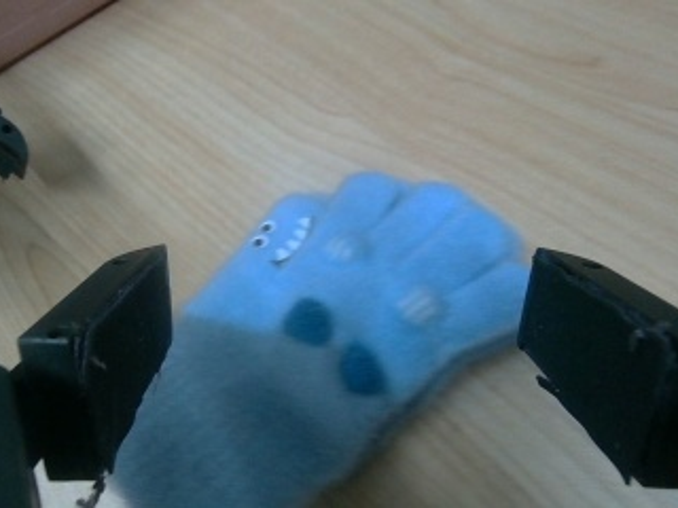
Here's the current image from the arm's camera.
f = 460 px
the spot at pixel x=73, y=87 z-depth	8.6in
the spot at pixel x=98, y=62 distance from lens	9.0in
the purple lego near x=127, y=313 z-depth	no purple lego in view
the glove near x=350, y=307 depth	5.2in
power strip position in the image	not in the image
